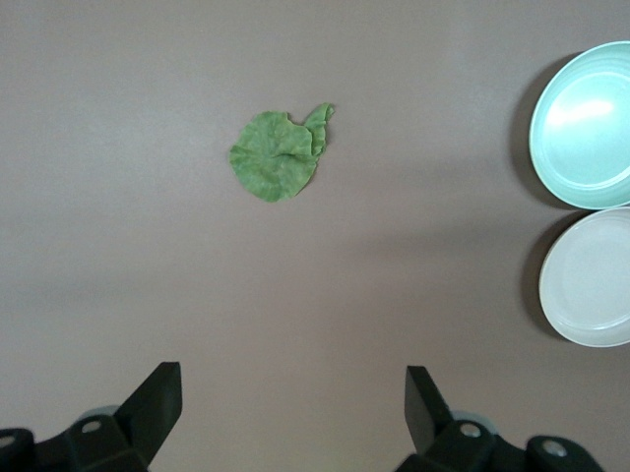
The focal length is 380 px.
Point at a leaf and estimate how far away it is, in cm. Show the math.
Location: (274, 156)
Edge pixels: (249, 124), (316, 164)
Span in pixels = √((316 - 249)² + (164 - 124)²) = 78 px
Real span ≈ 9.8 cm
Depth = focal length × real span / span in pixels = 380 × 9.8 / 78 = 47.7 cm
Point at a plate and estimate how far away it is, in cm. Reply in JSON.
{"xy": [585, 274], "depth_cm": 52.2}
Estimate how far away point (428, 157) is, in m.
0.49
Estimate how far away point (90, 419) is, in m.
0.11
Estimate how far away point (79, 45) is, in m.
0.46
